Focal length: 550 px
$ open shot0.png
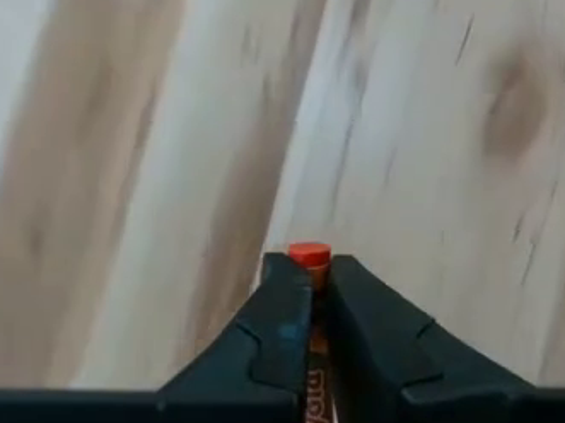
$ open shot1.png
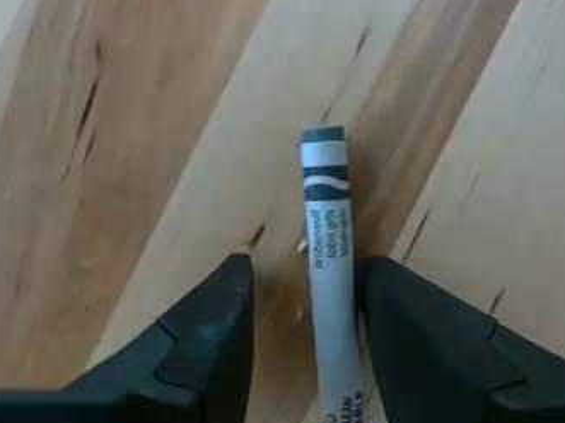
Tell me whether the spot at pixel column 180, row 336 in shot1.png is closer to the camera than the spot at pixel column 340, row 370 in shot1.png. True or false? true
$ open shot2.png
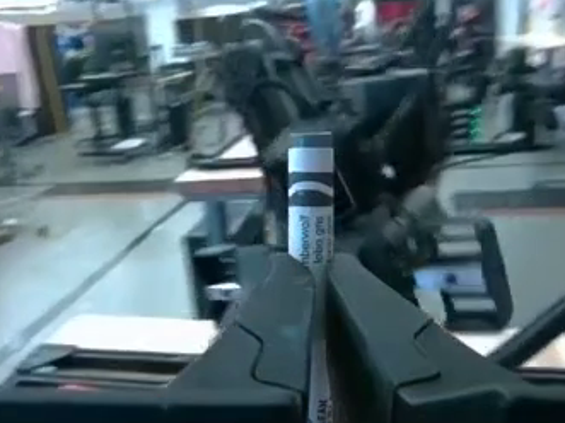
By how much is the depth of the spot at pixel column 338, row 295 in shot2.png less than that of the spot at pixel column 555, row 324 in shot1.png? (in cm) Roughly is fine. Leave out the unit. 3
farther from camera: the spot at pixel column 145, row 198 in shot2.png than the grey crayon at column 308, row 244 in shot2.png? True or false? true
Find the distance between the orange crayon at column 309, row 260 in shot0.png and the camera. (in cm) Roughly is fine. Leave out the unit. 10
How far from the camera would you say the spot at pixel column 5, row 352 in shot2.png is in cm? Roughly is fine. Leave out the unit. 256
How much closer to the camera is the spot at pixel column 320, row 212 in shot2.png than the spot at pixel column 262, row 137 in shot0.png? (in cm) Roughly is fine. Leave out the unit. 7
